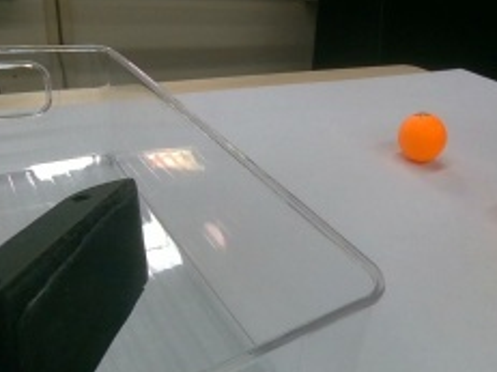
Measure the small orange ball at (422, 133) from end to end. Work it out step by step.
True size ≈ 4.0 cm
Endpoints: (422, 112), (422, 162)
Size in the image = 162 − 112 = 50 px
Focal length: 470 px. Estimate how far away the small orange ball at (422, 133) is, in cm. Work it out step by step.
Distance from the camera = focal length × true size ÷ size in the image = 470 × 4.0 ÷ 50 = 37.6 cm
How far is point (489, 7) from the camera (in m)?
1.134
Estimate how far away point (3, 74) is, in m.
0.281
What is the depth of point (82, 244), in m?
0.068
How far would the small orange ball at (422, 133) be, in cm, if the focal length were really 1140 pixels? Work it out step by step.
Distance from the camera = focal length × true size ÷ size in the image = 1140 × 4.0 ÷ 50 = 91.2 cm
